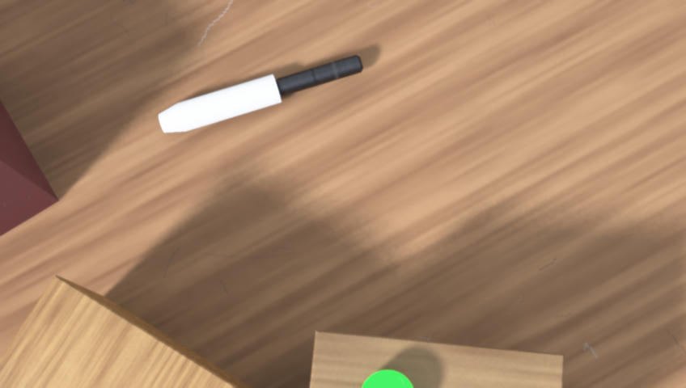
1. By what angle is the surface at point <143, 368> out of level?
0°
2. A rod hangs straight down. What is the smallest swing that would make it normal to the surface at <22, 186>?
90°
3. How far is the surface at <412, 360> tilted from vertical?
90°
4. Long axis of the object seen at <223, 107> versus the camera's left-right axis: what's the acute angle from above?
17°
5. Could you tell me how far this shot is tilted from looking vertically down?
12°
